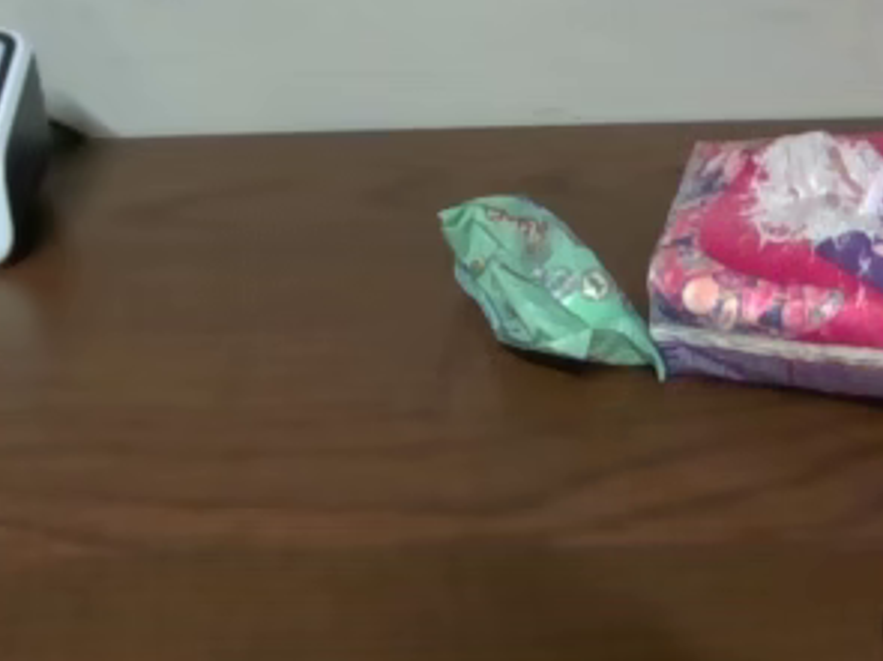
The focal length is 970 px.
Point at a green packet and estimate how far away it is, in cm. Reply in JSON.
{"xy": [531, 276], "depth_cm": 39.7}
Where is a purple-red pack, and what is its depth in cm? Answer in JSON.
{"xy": [824, 270], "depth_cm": 35.8}
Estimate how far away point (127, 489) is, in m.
0.344
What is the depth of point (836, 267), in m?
0.358
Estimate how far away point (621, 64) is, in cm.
59.0
